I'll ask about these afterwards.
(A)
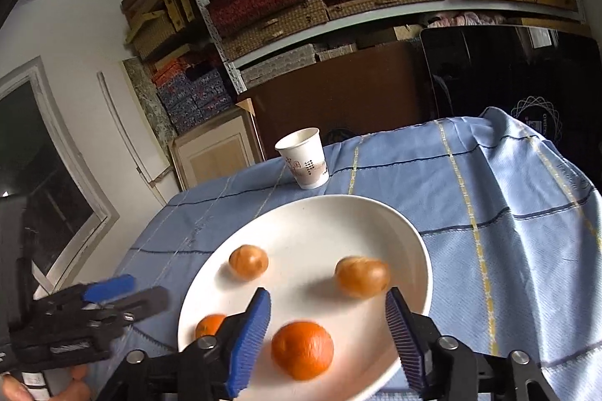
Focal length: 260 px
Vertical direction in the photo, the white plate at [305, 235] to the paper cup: up.
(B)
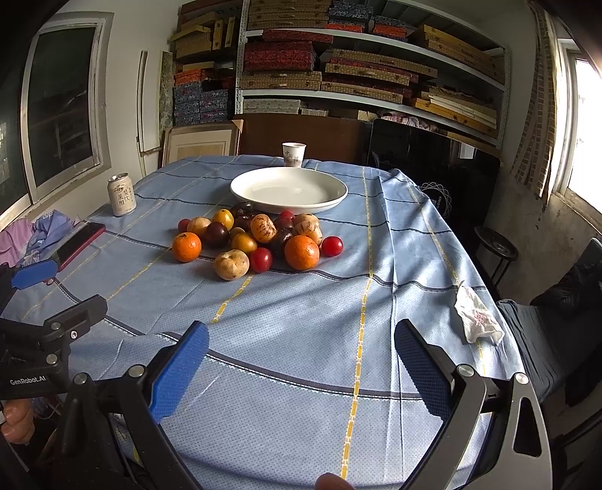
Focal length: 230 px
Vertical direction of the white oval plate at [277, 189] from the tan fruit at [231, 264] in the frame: up
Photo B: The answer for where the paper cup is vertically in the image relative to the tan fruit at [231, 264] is up.
